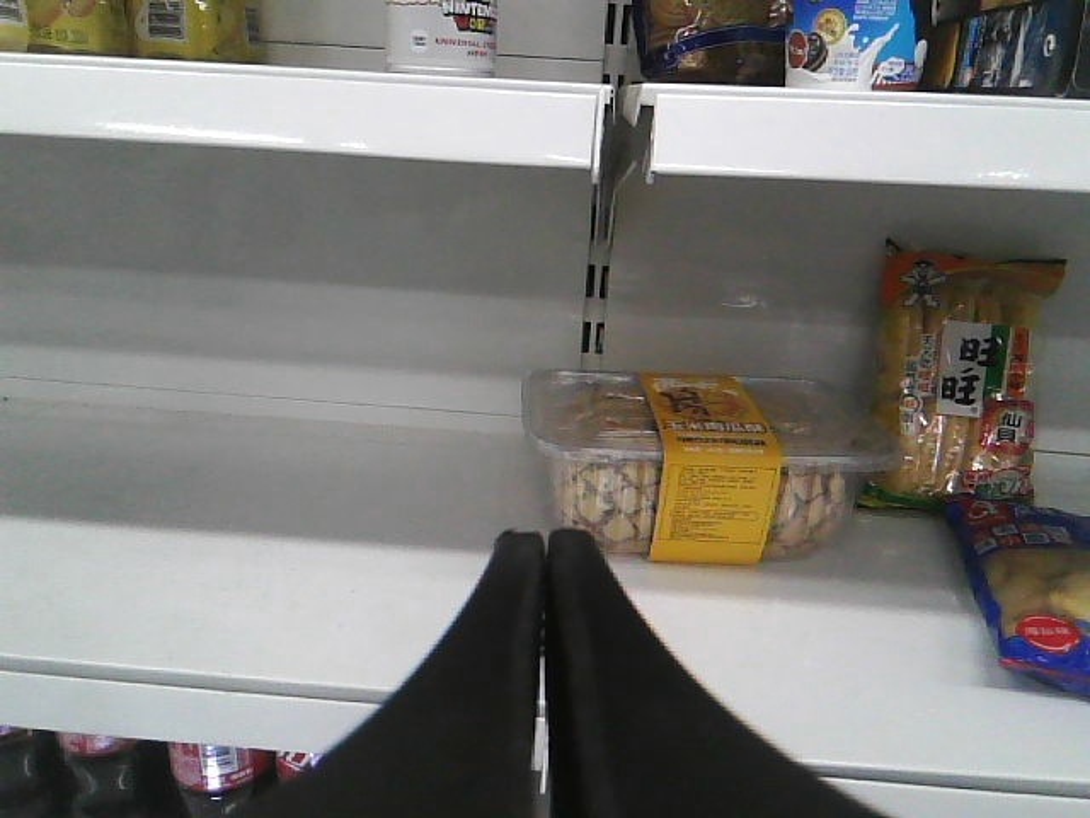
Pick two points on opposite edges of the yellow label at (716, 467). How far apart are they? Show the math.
True span ~ 7.2 cm
Edge pixels: (662, 470), (781, 464)
Span in pixels = sqrt((781 - 662)**2 + (470 - 464)**2) = 119 px
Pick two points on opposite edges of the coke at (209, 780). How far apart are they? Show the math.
True span ~ 6.0 cm
Edge pixels: (176, 780), (261, 780)
Span in pixels = 261 - 176 = 85 px
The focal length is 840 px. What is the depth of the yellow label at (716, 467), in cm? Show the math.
Depth = focal length * true span / span in pixels = 840 * 7.2 / 119 = 50.8 cm
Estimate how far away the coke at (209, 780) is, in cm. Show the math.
Depth = focal length * true span / span in pixels = 840 * 6.0 / 85 = 59.3 cm
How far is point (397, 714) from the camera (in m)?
0.073
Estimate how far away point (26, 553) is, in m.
0.537
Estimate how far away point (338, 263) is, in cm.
71.2
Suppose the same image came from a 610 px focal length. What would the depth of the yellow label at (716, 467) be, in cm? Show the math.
Depth = focal length * true span / span in pixels = 610 * 7.2 / 119 = 36.9 cm
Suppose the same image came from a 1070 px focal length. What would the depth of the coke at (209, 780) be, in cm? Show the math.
Depth = focal length * true span / span in pixels = 1070 * 6.0 / 85 = 75.5 cm
